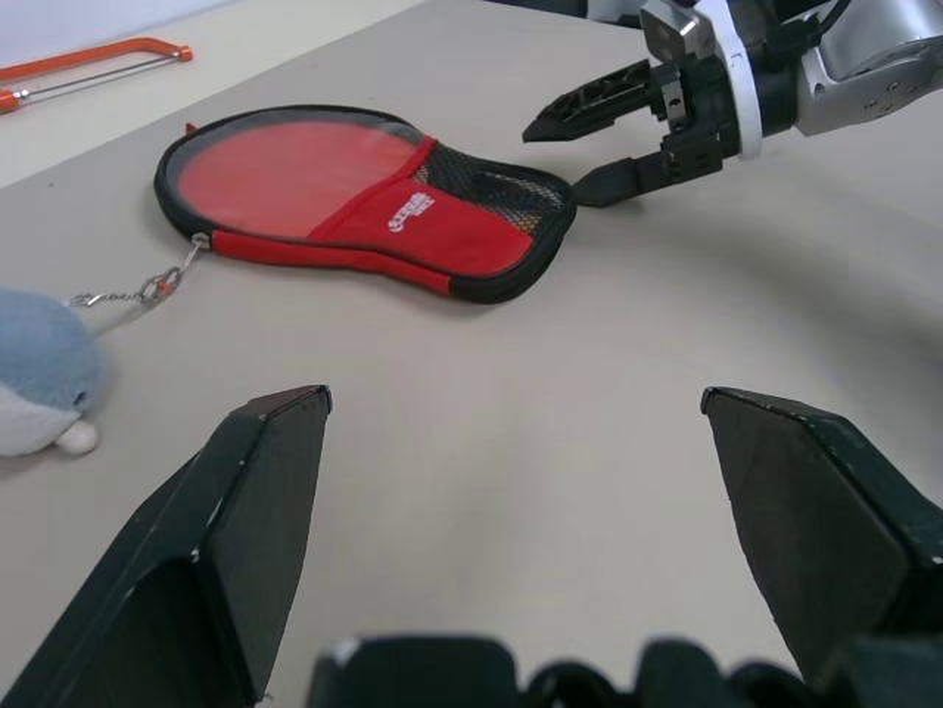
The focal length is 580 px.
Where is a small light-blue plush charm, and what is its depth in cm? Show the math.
Location: (50, 360)
Edges: (51, 298), (51, 444)
Apparent span = 444 - 298 = 146 px
True span ≈ 5.5 cm
Distance = focal length · true span / apparent span = 580 · 5.5 / 146 = 21.8 cm
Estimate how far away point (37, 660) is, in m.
0.05
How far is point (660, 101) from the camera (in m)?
0.30
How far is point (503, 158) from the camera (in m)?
0.41
